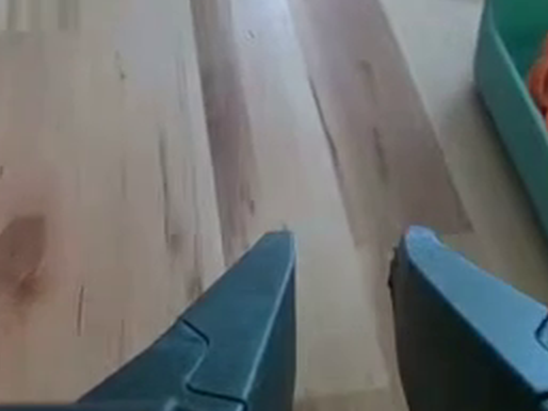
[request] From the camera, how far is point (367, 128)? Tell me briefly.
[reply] It's 27 cm away.
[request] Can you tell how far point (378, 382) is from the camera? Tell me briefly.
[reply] Roughly 21 cm.
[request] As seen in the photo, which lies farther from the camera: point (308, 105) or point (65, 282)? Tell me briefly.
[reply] Point (308, 105) is more distant.
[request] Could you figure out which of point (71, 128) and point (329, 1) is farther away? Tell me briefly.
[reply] Point (329, 1) is more distant.
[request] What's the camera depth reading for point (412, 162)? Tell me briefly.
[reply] Somewhere near 26 cm.
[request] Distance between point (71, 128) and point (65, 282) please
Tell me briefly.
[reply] Roughly 6 cm in a straight line.
